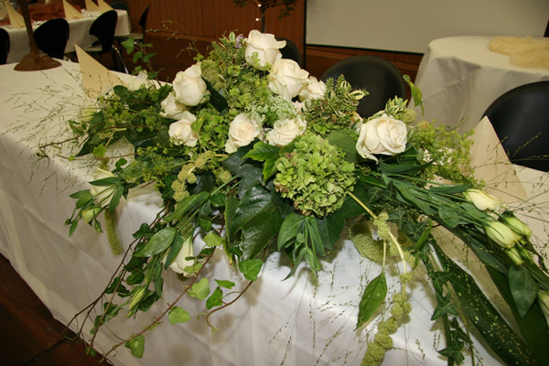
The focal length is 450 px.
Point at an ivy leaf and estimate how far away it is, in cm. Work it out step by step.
Pixel: (371, 298)
Opposite edges: (357, 328), (384, 274)
Apparent size = sqrt((384 - 357)^2 + (328 - 274)^2) = 60 px
Real size: about 10.6 cm
Distance from the camera = focal length * real size / apparent size = 450 * 10.6 / 60 = 79.5 cm
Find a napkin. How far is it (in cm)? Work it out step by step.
Pixel: (494, 165)
Opposite edges: (477, 124), (511, 201)
Apparent size = sqrt((511 - 477)^2 + (201 - 124)^2) = 84 px
Real size: about 21.2 cm
Distance from the camera = focal length * real size / apparent size = 450 * 21.2 / 84 = 113.6 cm
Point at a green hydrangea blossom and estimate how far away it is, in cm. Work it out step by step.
Pixel: (315, 176)
Opposite edges: (295, 144), (336, 209)
Apparent size = sqrt((336 - 295)^2 + (209 - 144)^2) = 77 px
Real size: about 14.5 cm
Distance from the camera = focal length * real size / apparent size = 450 * 14.5 / 77 = 84.7 cm
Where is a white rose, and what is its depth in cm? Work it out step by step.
Pixel: (382, 137)
Opposite edges: (357, 145), (405, 130)
Apparent size = sqrt((405 - 357)^2 + (145 - 130)^2) = 50 px
Real size: about 9.4 cm
Distance from the camera = focal length * real size / apparent size = 450 * 9.4 / 50 = 84.6 cm
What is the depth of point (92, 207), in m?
1.031
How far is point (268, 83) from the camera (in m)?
1.019
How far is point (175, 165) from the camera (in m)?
1.029
